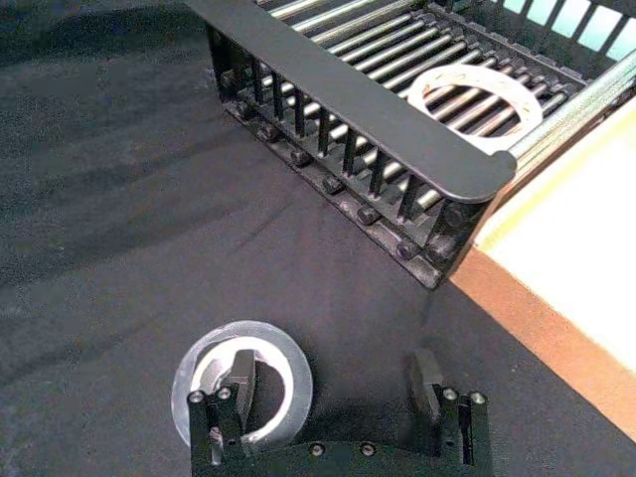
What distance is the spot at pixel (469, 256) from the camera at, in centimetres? About 19.8 cm from the camera.
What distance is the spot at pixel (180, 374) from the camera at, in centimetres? About 16.9 cm from the camera.
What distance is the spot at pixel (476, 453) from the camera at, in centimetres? About 14.0 cm from the camera.
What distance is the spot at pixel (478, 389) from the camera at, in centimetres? About 19.0 cm from the camera.
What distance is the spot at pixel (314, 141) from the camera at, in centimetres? About 25.5 cm from the camera.
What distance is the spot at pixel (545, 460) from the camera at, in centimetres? About 17.2 cm from the camera.
